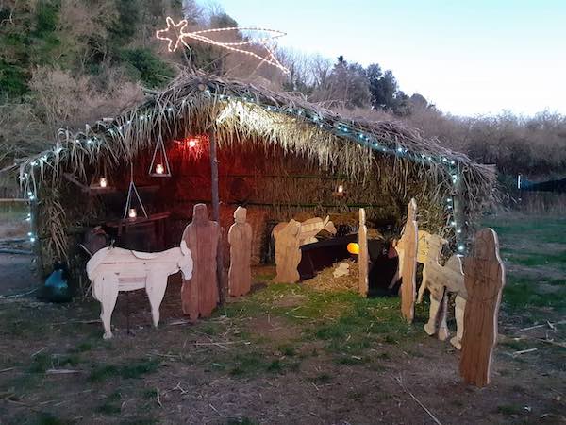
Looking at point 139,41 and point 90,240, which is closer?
point 90,240

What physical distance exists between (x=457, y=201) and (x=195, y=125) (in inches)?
148

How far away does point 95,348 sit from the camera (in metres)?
5.56

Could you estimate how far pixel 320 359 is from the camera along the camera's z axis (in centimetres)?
524

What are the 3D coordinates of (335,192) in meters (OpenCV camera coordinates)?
(1.00, -0.39, 10.32)

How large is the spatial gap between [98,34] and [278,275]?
18.0 metres

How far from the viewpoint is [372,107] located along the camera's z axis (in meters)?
27.3

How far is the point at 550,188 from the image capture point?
61.5 feet

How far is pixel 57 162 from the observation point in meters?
7.08

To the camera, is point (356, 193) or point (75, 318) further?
point (356, 193)

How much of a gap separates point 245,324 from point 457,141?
717 inches

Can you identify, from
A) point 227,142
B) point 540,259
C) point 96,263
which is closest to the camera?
point 96,263

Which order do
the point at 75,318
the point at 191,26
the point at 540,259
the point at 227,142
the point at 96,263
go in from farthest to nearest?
the point at 191,26, the point at 540,259, the point at 227,142, the point at 75,318, the point at 96,263

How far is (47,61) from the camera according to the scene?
1962cm

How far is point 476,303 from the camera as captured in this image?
4.41 metres

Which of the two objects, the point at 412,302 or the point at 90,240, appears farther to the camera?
the point at 90,240

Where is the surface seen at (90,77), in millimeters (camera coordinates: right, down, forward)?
(-7331, -5108, 20578)

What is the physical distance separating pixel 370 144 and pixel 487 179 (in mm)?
1509

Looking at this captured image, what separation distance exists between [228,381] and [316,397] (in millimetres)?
824

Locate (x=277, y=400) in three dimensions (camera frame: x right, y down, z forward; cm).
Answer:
(-4, 149, 429)

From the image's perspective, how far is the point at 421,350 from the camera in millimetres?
5449

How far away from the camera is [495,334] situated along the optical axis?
433cm

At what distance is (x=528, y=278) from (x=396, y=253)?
2.65 m
